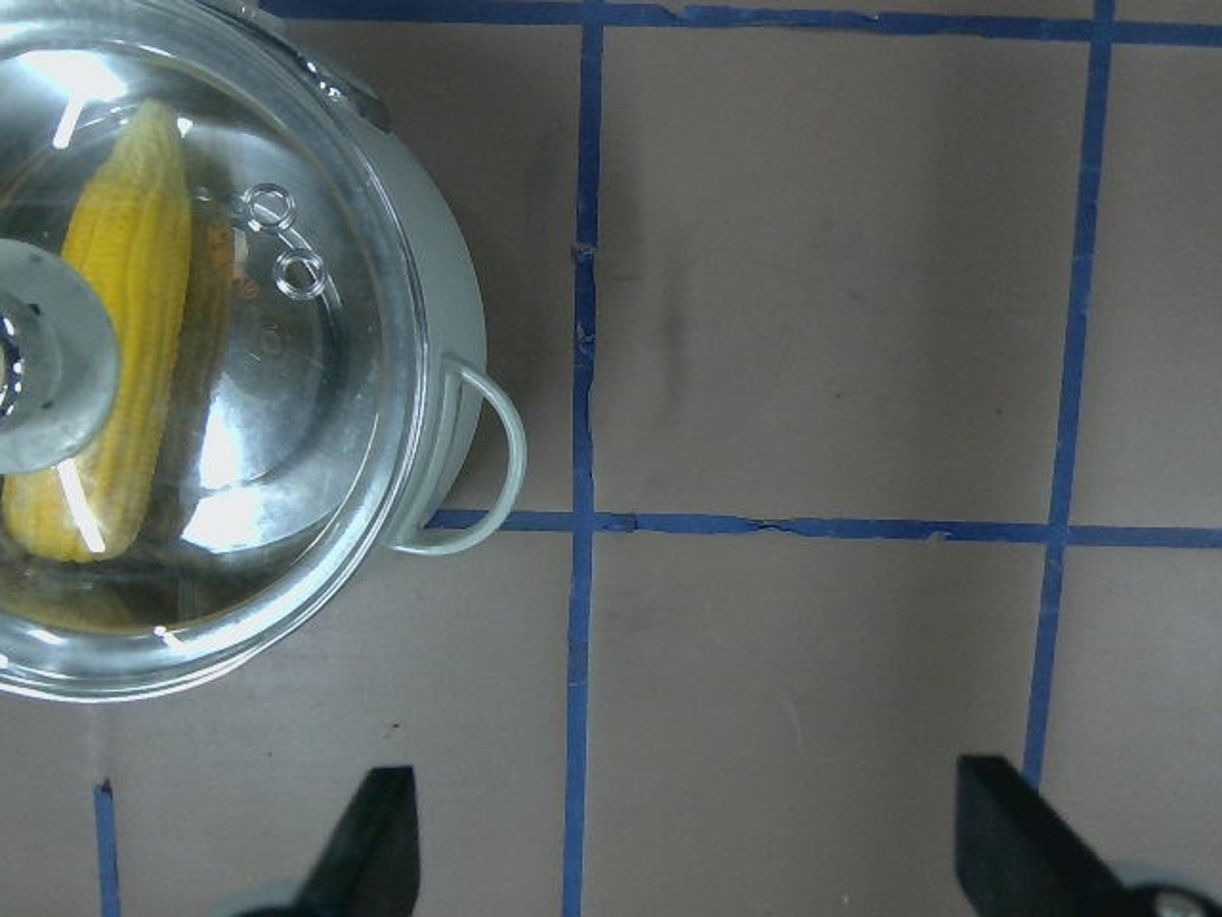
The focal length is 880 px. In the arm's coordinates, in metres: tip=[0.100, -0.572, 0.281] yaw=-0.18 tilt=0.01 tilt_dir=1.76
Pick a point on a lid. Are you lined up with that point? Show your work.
Lid: pixel (214, 325)
Going straight down, the gripper lands at: (644, 530)
Error right in the image ≈ -0.185 m
Error up in the image ≈ 0.101 m
Image right, in the arm's axes = (cos(yaw), sin(yaw)) = (cos(-0.18), sin(-0.18)) = (0.984, -0.179)
Image up, in the arm's axes = (-sin(yaw), cos(yaw)) = (0.179, 0.984)
Move = error right × image right + error up × image up = -0.185 × (0.984, -0.179) + 0.101 × (0.179, 0.984) = (-0.164, 0.132) m
Target = tip + move = (0.100, -0.572) + (-0.164, 0.132) = (-0.064, -0.440) m
Distance to move = √((-0.164)² + 0.132²) = 0.211 m
Lined up (within 0.02 m)? 0.211 ≥ 0.02, so no
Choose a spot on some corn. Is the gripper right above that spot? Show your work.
Corn: pixel (79, 511)
Going straight down, the gripper lands at: (644, 530)
Error right in the image ≈ -0.221 m
Error up in the image ≈ 0.027 m
Image right, in the arm's axes = (cos(yaw), sin(yaw)) = (cos(-0.18), sin(-0.18)) = (0.984, -0.179)
Image up, in the arm's axes = (-sin(yaw), cos(yaw)) = (0.179, 0.984)
Move = error right × image right + error up × image up = -0.221 × (0.984, -0.179) + 0.027 × (0.179, 0.984) = (-0.213, 0.066) m
Target = tip + move = (0.100, -0.572) + (-0.213, 0.066) = (-0.113, -0.506) m
Distance to move = √((-0.213)² + 0.066²) = 0.223 m
Lined up (within 0.02 m)? 0.223 ≥ 0.02, so no
